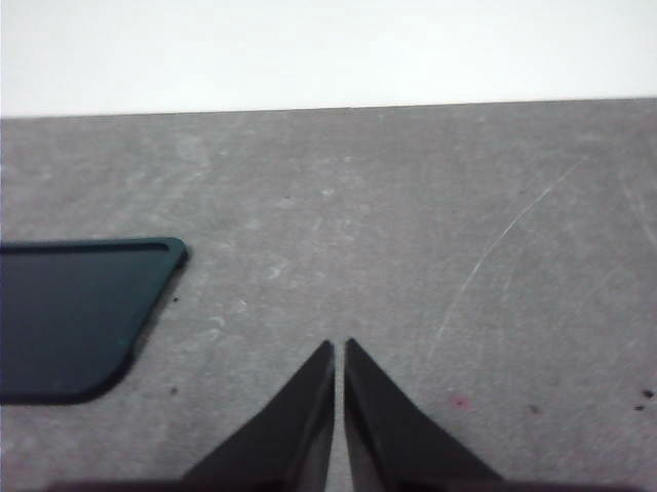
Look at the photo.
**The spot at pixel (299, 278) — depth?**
~34.3 cm

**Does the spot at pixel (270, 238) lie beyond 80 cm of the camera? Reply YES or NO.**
NO

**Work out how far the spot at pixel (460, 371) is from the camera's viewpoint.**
~26.2 cm

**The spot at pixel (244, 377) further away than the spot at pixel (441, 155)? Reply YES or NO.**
NO

